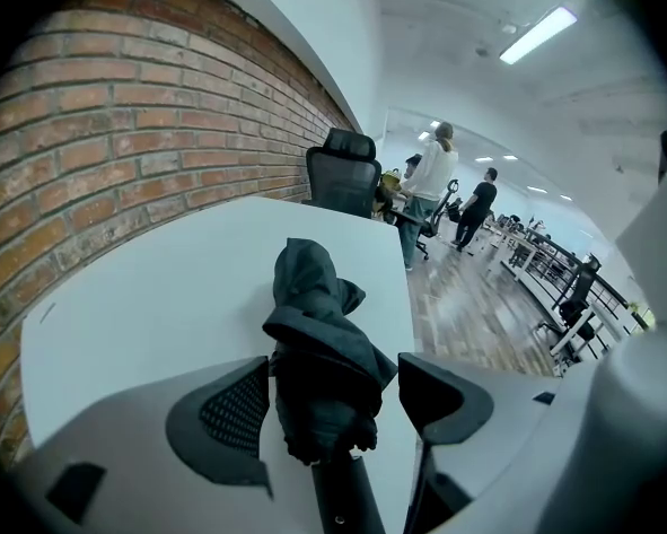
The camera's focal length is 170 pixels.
(1) What's the camera's distance to the spot at x=192, y=238? A rough figure will do. Write numbers in words.
Solution: Thirty centimetres.
(2) distance from camera to the spot at x=260, y=297? A rough figure will do. Write numbers in words.
Solution: Twenty centimetres.
(3) What distance is the spot at x=474, y=273 from the camera at? A rough figure will do. Write numbers in words.
Solution: Two hundred eleven centimetres.
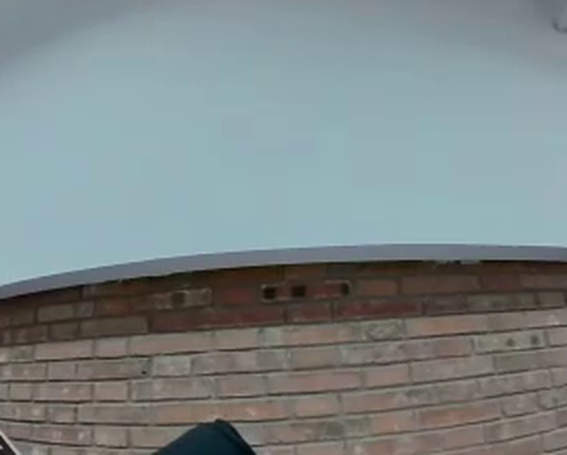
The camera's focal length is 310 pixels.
(4) What's the camera's distance to the spot at x=281, y=256? A rough figure will do. Write numbers in words.
Solution: Seventy centimetres.
(5) distance from camera to the spot at x=206, y=261? A rough figure will do. Write numbers in words.
Solution: Seventy-two centimetres.
(6) What distance is the spot at x=318, y=189 from the camera at? A rough figure will do. Write numbers in words.
Solution: Seventy-four centimetres.
